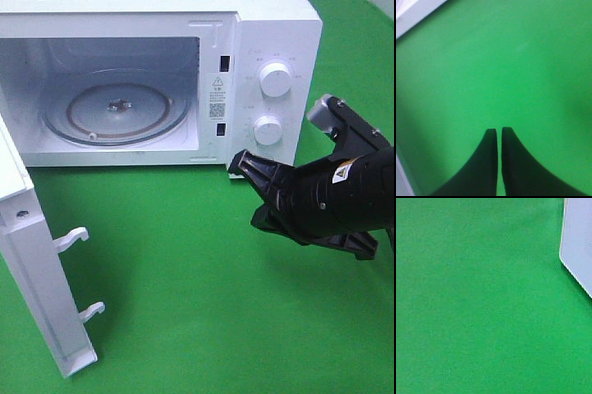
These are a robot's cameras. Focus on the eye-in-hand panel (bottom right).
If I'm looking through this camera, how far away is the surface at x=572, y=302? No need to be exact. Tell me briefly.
46 cm from the camera.
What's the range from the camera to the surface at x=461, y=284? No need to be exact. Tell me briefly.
Close to 49 cm.
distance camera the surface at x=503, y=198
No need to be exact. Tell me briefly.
59 cm from the camera.
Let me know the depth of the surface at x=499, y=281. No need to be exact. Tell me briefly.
It's roughly 49 cm from the lens.
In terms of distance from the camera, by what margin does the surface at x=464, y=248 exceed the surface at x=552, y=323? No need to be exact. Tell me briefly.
About 8 cm.
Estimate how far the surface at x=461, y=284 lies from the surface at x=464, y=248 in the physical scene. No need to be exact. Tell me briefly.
approx 6 cm
